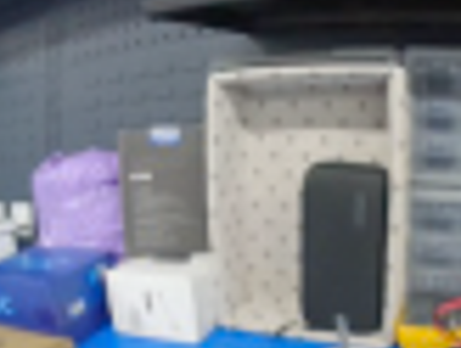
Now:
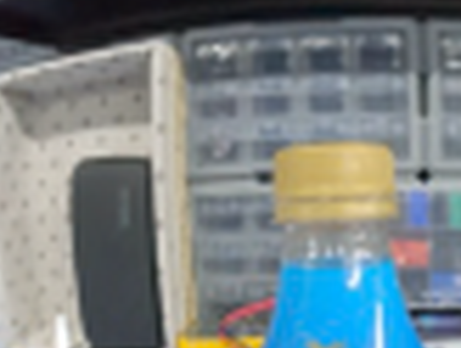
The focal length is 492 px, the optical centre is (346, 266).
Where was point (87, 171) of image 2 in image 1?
[321, 173]
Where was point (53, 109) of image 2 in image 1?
[272, 105]
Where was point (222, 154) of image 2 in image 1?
[439, 164]
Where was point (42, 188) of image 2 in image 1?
[257, 176]
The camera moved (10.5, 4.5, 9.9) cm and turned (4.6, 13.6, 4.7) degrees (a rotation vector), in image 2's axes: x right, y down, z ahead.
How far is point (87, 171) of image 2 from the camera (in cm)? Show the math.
In image 1: (321, 173)
Lens distortion: too large to triangulate
Depth ≈ 46.5 cm
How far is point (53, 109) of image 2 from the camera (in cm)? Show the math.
In image 1: (272, 105)
Lens distortion: too large to triangulate
Depth ≈ 52.1 cm
